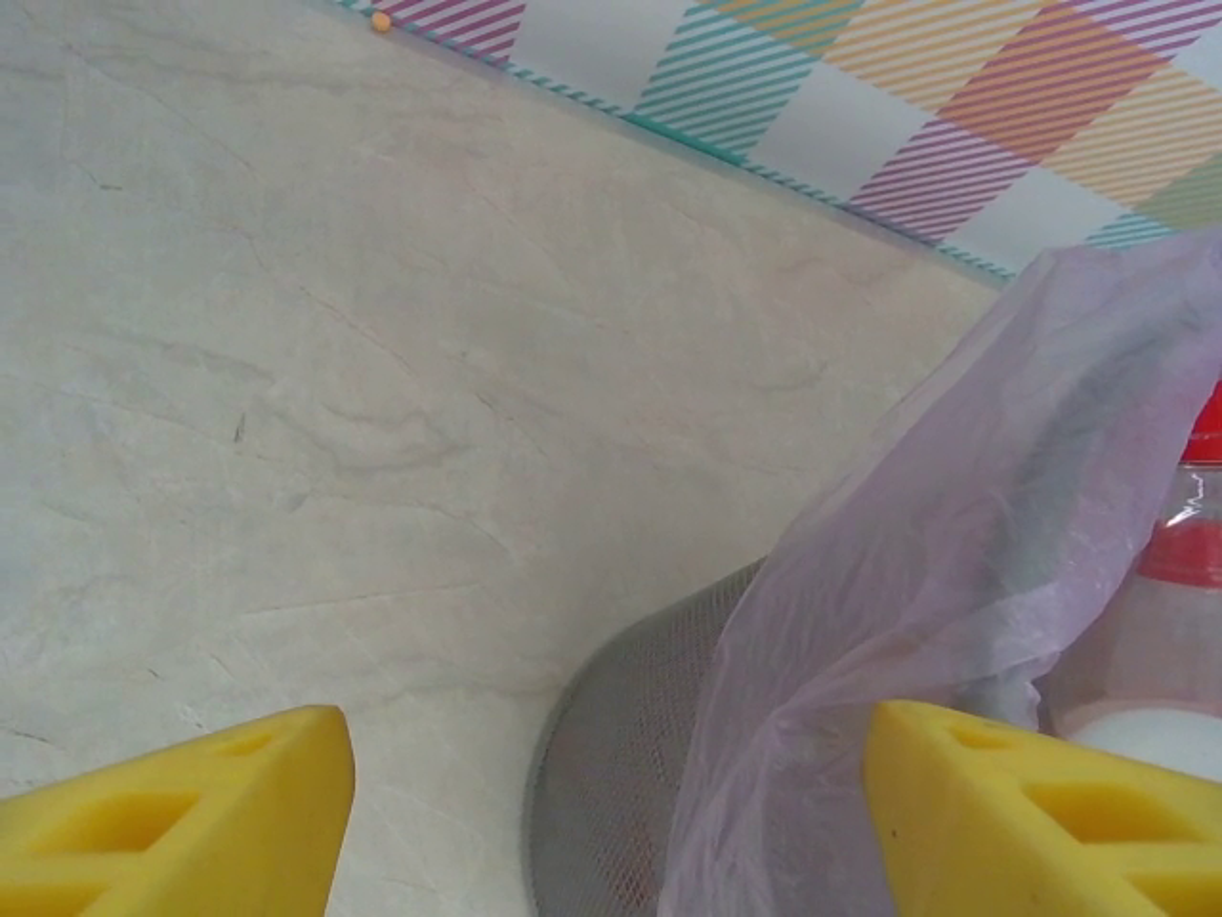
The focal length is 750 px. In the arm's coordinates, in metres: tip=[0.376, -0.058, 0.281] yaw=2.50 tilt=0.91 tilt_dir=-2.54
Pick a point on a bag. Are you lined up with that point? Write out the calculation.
Bag: at (940, 577)
Going straight down, the gripper lands at: (370, 761)
Gap right in the image ≈ 0.048 m
Gap up in the image ≈ 0.022 m
Image right, in the arm's axes = (cos(yaw), sin(yaw)) = (cos(2.50), sin(2.50)) = (-0.801, 0.598)
Image up, in the arm's axes = (-sin(yaw), cos(yaw)) = (-0.598, -0.801)
Move = gap right · image right + gap up · image up = 0.048 · (-0.801, 0.598) + 0.022 · (-0.598, -0.801) = (-0.052, 0.011) m
New position = tip + move = (0.376, -0.058) + (-0.052, 0.011) = (0.324, -0.047) m
Length of the move = √((-0.052)² + 0.011²) = 0.053 m
Lined up (within 0.02 m)? 0.053 ≥ 0.02, so no
